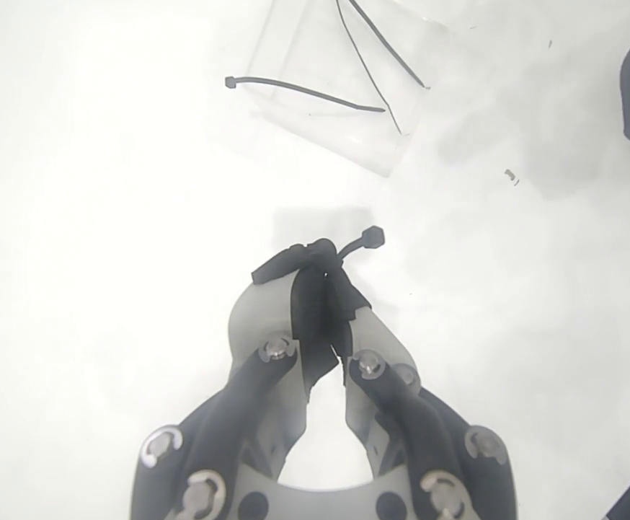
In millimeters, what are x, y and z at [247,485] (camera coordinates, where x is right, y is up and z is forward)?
(-13, -45, 62)

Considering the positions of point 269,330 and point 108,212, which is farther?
point 108,212

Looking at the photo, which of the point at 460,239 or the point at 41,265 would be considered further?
the point at 41,265

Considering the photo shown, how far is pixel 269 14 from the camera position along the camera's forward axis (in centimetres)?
21.1

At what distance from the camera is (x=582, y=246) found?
0.212 metres

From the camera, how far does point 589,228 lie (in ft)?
0.687

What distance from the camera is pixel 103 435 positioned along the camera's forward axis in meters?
0.267

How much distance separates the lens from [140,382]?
0.844 feet

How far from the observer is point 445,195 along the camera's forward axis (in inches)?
8.50

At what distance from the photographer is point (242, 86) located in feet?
0.718

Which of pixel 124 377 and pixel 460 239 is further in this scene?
pixel 124 377

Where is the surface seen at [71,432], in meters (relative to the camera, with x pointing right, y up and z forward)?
(-0.203, -0.146, 0.270)

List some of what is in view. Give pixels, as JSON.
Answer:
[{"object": "zip tie", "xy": [374, 236]}]

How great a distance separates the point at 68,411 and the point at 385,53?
359mm

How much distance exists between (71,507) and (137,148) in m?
0.313

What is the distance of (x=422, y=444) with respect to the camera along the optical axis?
66 mm

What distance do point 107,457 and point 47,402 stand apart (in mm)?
67

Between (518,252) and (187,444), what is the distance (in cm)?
22.8
